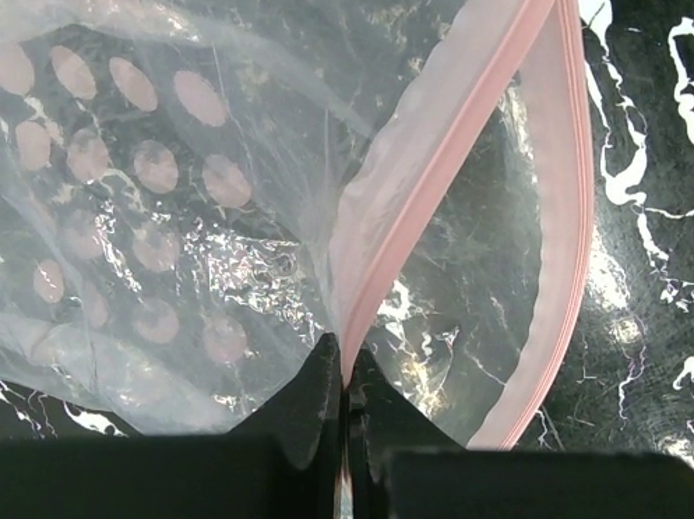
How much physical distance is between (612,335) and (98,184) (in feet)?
0.949

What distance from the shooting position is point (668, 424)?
0.277 meters

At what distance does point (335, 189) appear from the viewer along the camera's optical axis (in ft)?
0.957

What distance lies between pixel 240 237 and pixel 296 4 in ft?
0.401

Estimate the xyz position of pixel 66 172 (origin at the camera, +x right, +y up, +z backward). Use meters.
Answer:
(-0.160, 0.050, -0.313)

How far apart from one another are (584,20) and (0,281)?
1.175 feet

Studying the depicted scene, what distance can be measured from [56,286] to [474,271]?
253mm

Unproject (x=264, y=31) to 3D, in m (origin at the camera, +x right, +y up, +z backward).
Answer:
(-0.040, 0.112, -0.269)

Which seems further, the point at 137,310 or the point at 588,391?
the point at 137,310

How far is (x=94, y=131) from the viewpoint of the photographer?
303mm

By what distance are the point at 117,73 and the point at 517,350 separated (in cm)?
25.6

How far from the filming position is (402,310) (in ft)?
0.946

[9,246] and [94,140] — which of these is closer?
[94,140]

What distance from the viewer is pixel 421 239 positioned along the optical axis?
27.5 centimetres

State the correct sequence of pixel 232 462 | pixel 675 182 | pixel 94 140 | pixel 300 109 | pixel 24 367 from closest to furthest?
pixel 232 462
pixel 675 182
pixel 300 109
pixel 94 140
pixel 24 367

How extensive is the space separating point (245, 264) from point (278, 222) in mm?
32

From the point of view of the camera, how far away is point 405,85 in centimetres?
27.0

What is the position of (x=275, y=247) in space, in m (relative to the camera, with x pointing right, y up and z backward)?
(-0.039, 0.006, -0.304)

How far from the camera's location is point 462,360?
0.290 meters

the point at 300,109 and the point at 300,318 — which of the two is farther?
the point at 300,318

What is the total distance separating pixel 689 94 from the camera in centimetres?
23.1

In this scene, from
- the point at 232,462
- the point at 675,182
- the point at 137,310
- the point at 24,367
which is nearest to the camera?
the point at 232,462

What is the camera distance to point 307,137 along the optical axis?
28.5cm
